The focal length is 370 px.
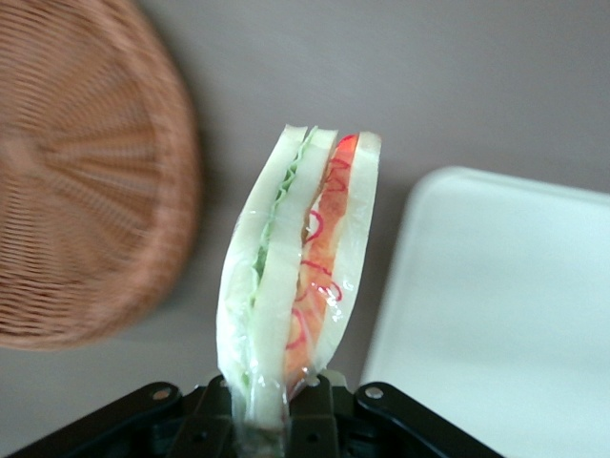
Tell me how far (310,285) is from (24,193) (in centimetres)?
28.2

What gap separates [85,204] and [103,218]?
0.02 metres

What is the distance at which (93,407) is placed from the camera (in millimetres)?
365

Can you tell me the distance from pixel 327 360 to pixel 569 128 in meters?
0.25

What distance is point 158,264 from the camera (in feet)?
0.84

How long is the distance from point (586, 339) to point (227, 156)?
32.3 cm

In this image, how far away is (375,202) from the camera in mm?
283

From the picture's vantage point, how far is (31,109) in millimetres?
269

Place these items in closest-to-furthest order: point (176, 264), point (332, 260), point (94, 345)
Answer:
point (332, 260) → point (176, 264) → point (94, 345)

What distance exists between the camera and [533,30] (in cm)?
24.3

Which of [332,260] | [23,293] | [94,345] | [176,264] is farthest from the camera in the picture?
[94,345]

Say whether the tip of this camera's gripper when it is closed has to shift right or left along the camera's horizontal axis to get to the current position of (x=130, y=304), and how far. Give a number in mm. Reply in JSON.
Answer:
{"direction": "left", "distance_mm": 115}

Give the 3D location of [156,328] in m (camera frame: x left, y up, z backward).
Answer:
(0.136, -0.085, -0.331)

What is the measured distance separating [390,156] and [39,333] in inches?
11.84

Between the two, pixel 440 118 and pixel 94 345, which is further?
pixel 94 345

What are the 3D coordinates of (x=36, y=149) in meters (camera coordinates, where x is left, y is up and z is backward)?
(0.204, 0.064, -0.277)

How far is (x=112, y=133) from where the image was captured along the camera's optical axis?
0.27 metres

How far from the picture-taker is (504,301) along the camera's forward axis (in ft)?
0.97

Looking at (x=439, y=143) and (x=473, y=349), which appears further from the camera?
(x=473, y=349)

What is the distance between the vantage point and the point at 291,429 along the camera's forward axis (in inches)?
3.48

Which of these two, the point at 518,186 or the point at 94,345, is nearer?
the point at 518,186

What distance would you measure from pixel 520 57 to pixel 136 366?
15.83 inches

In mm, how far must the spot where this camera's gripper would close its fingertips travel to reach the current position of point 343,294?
54

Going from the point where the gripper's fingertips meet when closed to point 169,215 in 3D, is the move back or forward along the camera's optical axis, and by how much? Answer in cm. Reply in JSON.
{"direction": "forward", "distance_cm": 9.1}

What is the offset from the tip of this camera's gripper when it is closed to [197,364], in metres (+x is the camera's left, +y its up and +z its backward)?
(0.089, -0.068, -0.176)

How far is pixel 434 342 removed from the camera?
312mm

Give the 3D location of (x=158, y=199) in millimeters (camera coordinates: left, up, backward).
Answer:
(113, 26, -279)
